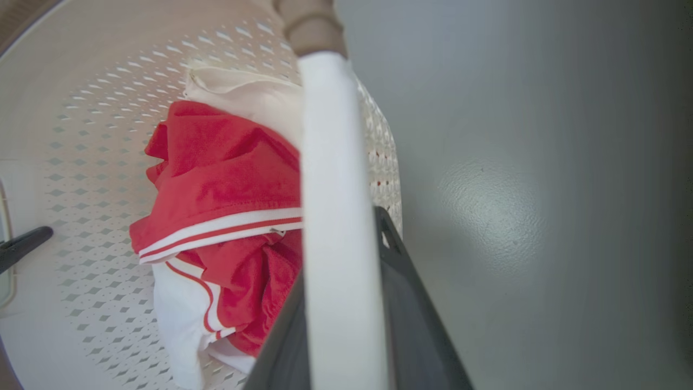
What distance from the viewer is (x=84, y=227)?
21.2 centimetres

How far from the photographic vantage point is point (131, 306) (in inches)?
8.75

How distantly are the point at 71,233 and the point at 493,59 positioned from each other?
0.368 metres

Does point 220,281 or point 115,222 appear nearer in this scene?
point 220,281

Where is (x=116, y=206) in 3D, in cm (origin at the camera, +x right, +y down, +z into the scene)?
(-20.4, 1.1, 22.8)

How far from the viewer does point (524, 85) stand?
0.662 feet

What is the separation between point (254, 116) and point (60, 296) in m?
0.211

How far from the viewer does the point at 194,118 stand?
0.166 metres

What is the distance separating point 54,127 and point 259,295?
201mm

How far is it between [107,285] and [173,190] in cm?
15.1

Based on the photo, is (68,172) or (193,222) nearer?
(193,222)

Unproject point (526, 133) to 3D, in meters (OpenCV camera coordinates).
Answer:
(0.139, -0.047, 0.203)

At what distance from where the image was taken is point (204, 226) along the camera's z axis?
0.138 metres

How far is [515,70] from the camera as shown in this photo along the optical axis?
0.668 feet

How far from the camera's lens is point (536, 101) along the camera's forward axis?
20.0cm

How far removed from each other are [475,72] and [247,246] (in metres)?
0.215

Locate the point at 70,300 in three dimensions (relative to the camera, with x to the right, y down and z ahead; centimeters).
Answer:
(-22.0, 8.4, 19.9)

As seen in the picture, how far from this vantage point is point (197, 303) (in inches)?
6.72

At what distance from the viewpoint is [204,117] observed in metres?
0.166

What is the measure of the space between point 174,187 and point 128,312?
0.155 m
